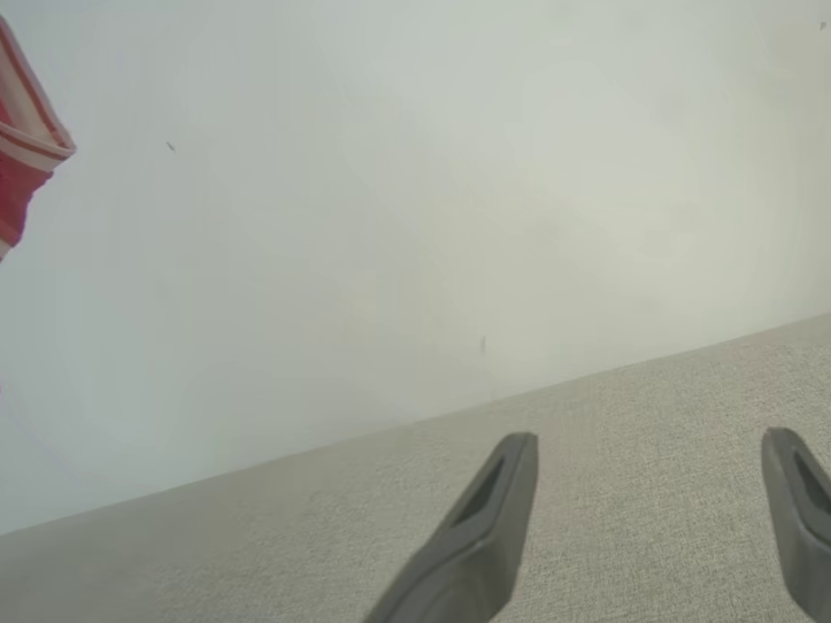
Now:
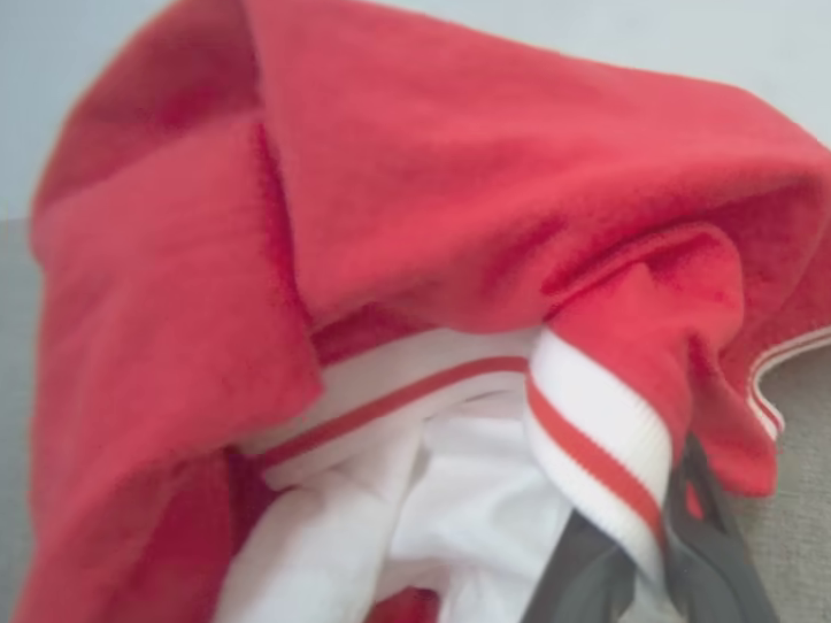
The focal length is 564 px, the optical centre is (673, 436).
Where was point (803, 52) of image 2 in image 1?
[541, 248]
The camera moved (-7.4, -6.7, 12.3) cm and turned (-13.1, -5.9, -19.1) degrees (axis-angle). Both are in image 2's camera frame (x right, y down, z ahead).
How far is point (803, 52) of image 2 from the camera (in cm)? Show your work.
Match in image 1: (541, 248)
Lens distortion: small
Without the rotation = (541, 248) rotated by (13.1, 5.9, 19.1) degrees = (686, 68)
Disparity in x = 686 − 803 = -117 px
Pixels from centre = 686 − 673 = 13 px
Depth = (focal length × move right − pixels from centre × move ahead) / disparity = (564 × (-7.4) − 13 × 12.3) / (-117) = (-4173.6 − 159.9) / (-117) = -4333.5 / (-117) = 37.0 cm
